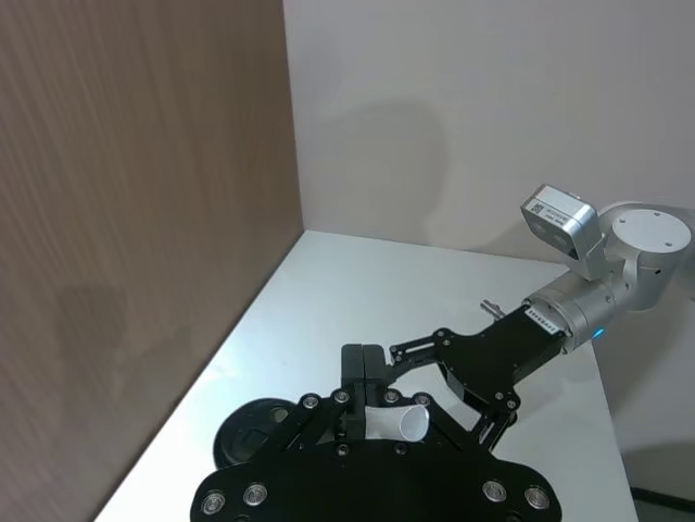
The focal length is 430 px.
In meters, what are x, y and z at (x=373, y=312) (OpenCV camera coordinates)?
(0.041, 0.076, 0.663)

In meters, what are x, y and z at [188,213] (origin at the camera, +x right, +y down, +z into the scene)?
(-0.183, -0.057, 0.493)

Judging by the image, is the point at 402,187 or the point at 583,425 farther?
the point at 402,187

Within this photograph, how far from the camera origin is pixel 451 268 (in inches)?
30.03

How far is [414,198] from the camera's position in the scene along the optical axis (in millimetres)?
763

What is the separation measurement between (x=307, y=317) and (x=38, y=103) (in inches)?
17.24

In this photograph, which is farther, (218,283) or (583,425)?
(218,283)

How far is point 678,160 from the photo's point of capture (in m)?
0.604

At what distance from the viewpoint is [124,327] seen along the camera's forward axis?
0.421 meters

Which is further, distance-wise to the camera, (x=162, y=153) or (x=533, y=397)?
(x=533, y=397)

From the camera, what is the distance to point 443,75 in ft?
2.020

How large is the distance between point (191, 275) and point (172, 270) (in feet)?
0.134

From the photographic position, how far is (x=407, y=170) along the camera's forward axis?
2.400ft

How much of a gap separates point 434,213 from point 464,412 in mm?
374

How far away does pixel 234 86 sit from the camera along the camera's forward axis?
54.4 cm

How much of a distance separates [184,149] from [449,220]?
47.5 centimetres

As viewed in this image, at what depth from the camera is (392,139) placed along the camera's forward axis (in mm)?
706

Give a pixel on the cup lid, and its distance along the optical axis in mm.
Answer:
(255, 430), 370 mm
